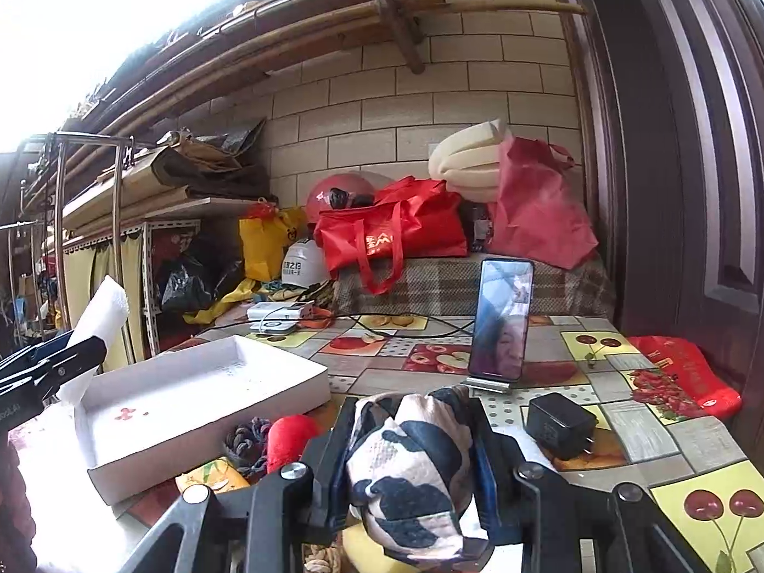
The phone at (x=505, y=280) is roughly seven centimetres across.
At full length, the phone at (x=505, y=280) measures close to sixteen centimetres.
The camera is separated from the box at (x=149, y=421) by thirty centimetres.
